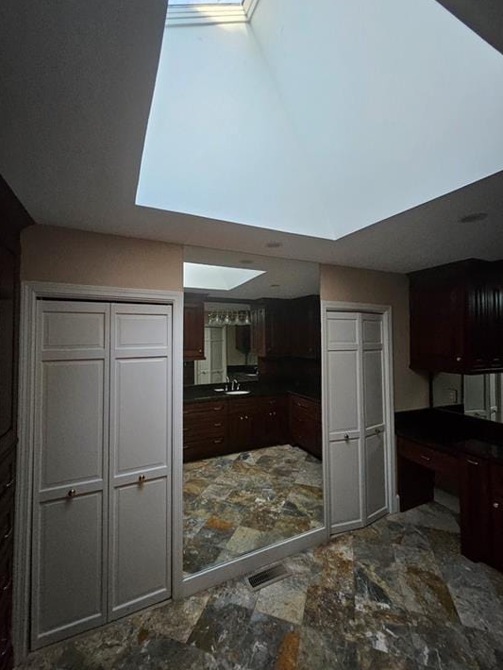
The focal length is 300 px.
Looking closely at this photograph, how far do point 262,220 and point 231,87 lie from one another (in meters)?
0.65

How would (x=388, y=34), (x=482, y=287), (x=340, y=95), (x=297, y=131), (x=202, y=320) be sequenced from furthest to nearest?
(x=202, y=320) > (x=482, y=287) > (x=297, y=131) > (x=340, y=95) > (x=388, y=34)

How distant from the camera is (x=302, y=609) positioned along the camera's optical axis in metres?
1.90

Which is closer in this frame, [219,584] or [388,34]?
[388,34]

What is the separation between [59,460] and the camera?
5.75 feet

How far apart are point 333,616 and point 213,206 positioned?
2544 mm

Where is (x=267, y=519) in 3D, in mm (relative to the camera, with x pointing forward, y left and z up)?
(2787, -150, -1708)

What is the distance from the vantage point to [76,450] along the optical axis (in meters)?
1.80

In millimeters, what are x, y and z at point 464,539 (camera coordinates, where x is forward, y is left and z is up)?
(2276, -1624, -1551)

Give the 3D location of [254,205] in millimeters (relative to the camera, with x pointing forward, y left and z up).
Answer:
(1757, -17, 776)

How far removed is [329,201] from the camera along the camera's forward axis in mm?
1876

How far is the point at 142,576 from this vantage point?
192 cm

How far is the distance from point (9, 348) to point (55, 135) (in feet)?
3.45

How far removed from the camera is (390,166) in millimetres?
1485

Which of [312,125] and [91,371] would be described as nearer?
[312,125]

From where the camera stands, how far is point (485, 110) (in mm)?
1122

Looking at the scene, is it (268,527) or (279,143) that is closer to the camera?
(279,143)

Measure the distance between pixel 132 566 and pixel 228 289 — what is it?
9.26 feet

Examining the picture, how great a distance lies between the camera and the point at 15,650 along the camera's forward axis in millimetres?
1600

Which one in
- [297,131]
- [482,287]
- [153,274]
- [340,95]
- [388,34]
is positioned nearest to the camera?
[388,34]

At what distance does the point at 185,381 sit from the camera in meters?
4.58

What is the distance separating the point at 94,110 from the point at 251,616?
263cm

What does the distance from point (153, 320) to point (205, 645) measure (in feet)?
6.22
